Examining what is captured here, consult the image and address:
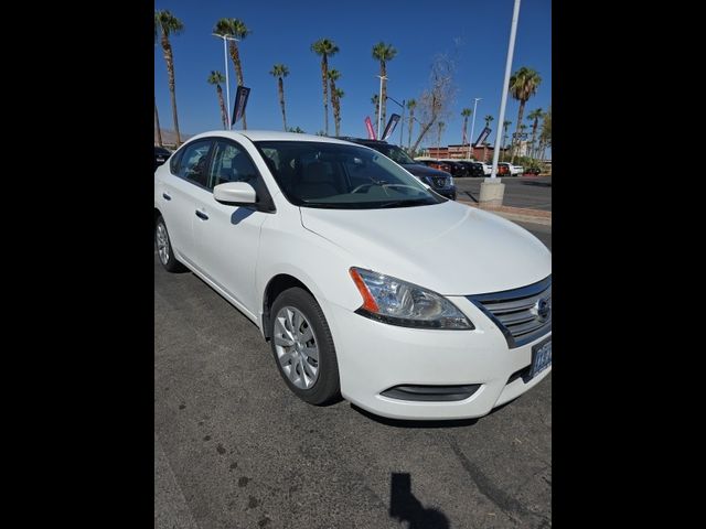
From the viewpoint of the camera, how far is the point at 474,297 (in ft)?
5.43

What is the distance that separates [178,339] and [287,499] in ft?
5.49

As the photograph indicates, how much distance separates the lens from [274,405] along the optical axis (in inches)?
82.7

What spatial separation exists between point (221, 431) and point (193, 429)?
143mm

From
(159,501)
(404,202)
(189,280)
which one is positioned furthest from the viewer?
(189,280)

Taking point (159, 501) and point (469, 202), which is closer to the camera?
point (159, 501)

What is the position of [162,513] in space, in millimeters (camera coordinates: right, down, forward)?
(-741, 969, 1449)

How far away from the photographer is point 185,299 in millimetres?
3480

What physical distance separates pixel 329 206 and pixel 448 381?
1232mm

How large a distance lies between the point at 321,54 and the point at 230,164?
119 feet

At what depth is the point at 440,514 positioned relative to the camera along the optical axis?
4.95 feet

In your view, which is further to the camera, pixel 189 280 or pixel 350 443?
pixel 189 280

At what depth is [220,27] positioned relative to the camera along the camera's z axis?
28.7 meters

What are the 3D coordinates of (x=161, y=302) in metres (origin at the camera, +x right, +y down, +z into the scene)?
(-1.76, 0.35, 3.42)

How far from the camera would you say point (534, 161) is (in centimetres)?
4397

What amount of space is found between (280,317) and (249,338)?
84 centimetres

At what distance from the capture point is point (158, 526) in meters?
1.40

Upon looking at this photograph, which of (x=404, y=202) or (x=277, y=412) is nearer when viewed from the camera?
(x=277, y=412)

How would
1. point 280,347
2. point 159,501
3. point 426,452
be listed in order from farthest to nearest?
point 280,347 > point 426,452 > point 159,501

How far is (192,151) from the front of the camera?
3.53 metres

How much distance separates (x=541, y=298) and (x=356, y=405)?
1044mm

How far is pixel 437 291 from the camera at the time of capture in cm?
164

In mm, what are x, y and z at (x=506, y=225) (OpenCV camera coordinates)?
(1074, -273, 2596)
